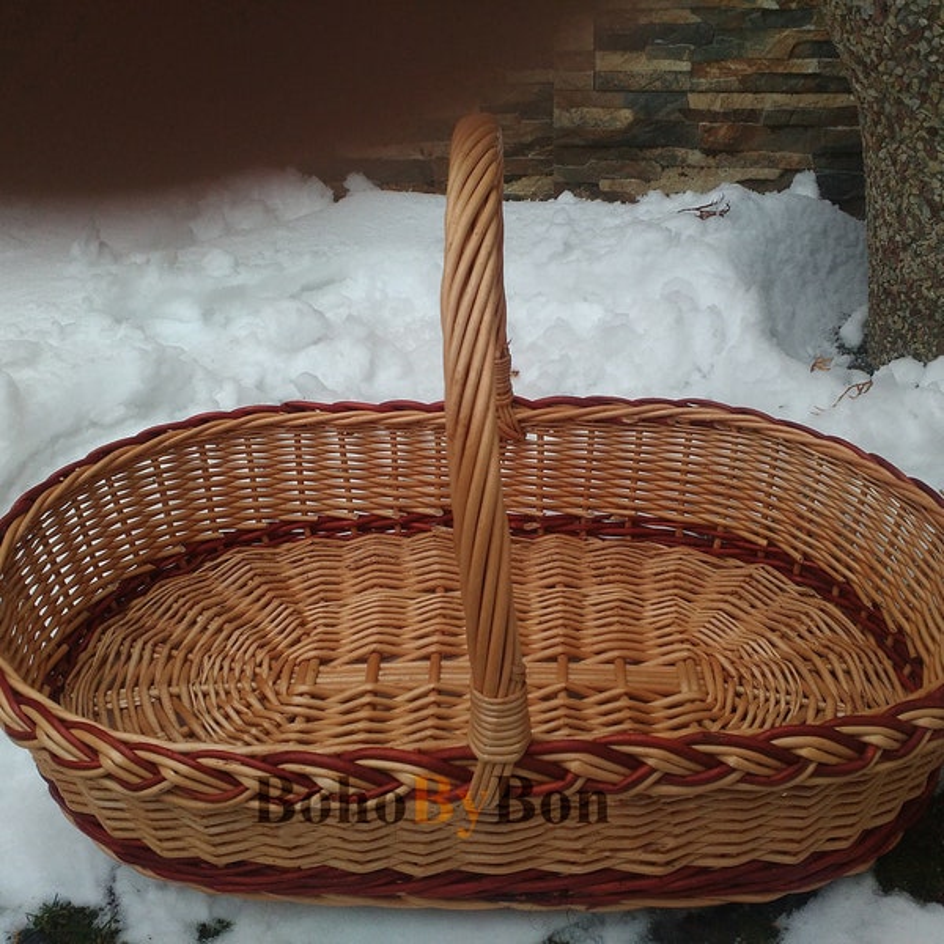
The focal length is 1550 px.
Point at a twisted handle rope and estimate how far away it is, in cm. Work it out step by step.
Location: (480, 446)
Endpoints: (471, 115), (494, 800)
Span in pixels = √((494 - 471)² + (800 - 115)²) = 685 px
Actual span ≈ 36.0 cm
Depth = focal length · actual span / span in pixels = 1550 · 36.0 / 685 = 81.5 cm
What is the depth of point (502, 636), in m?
0.810
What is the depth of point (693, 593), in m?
1.172
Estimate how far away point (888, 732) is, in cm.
83.7
